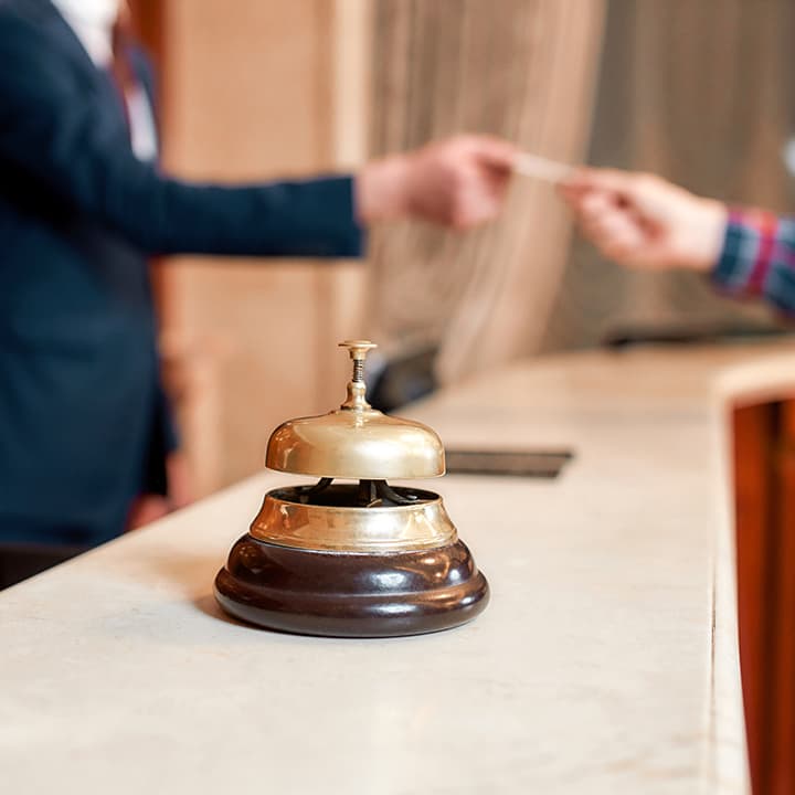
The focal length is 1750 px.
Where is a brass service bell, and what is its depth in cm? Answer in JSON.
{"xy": [352, 530], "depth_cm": 67.5}
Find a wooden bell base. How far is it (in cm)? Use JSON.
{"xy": [350, 590], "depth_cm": 66.1}
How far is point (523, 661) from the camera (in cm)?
64.4
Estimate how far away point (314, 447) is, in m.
0.673
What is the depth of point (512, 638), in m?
0.674
